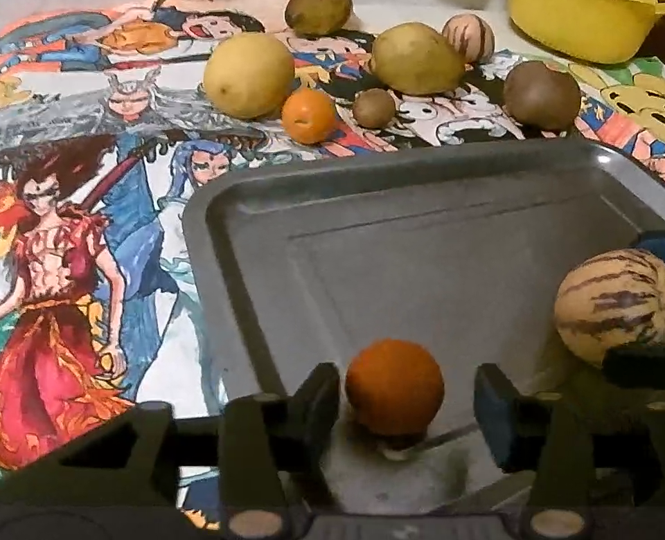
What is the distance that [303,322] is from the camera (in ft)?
0.680

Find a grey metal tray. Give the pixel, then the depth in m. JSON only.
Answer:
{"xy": [437, 226], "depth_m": 0.262}

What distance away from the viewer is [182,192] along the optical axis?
10.00 inches

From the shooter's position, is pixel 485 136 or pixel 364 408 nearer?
pixel 364 408

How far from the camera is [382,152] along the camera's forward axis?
12.34 inches

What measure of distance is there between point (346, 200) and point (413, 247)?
4.6cm

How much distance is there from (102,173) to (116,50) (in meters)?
0.201

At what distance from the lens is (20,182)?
0.232m

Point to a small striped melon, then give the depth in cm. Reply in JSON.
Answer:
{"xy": [467, 37], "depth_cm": 42.0}

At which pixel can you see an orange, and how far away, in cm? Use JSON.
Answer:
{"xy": [394, 385], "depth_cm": 15.5}

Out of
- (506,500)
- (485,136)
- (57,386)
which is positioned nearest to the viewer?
(506,500)

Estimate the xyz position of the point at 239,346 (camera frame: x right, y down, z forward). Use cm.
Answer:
(-3.3, 2.7, 18.0)

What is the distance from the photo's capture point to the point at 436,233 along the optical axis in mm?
258

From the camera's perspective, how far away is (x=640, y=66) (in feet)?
1.705

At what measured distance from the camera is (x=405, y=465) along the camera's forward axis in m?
0.165

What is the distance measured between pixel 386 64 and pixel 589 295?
24.7 cm

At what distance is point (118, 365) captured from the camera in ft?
0.615

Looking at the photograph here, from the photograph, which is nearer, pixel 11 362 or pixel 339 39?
pixel 11 362

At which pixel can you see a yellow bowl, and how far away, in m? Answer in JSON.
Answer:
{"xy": [581, 12], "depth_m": 0.442}

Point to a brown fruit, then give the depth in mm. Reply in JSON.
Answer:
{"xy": [540, 95], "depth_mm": 339}

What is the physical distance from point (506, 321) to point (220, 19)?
400mm

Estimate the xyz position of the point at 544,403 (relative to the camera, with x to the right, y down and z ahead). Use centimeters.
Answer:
(4.8, 3.1, 10.8)

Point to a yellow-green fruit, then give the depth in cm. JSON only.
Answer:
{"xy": [416, 57], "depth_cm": 34.3}
